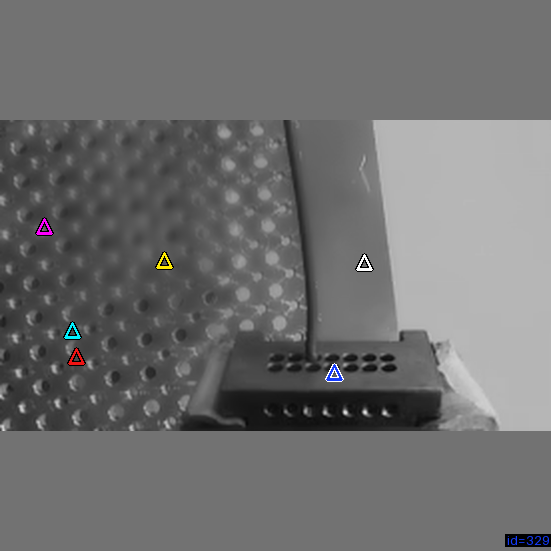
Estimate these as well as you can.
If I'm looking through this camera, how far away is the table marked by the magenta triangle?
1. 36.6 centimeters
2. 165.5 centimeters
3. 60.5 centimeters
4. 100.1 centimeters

1. 36.6 centimeters

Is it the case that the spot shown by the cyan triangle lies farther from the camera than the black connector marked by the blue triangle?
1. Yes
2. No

1. Yes

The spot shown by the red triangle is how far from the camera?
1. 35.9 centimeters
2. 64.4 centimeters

1. 35.9 centimeters

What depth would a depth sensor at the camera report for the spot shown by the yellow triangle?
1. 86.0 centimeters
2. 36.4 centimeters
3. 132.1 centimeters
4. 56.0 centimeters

2. 36.4 centimeters

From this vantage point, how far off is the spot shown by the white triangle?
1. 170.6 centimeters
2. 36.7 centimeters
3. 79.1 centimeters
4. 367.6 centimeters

2. 36.7 centimeters

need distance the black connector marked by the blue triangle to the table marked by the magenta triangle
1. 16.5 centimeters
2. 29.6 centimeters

2. 29.6 centimeters

